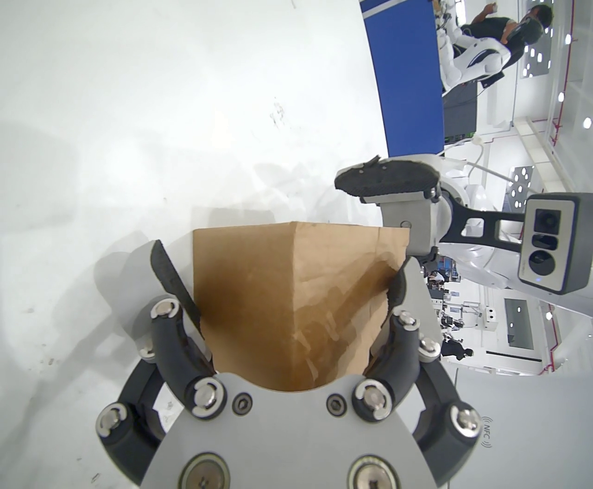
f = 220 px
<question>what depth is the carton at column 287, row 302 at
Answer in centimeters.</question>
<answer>8.4 cm.</answer>
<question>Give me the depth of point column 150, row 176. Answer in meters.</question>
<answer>0.115 m.</answer>
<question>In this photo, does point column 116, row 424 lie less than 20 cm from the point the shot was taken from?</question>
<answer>Yes.</answer>
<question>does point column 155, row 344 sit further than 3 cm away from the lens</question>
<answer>Yes.</answer>
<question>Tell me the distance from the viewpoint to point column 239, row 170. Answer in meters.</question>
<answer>0.166 m.</answer>
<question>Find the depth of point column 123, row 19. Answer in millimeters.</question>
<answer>98 mm.</answer>
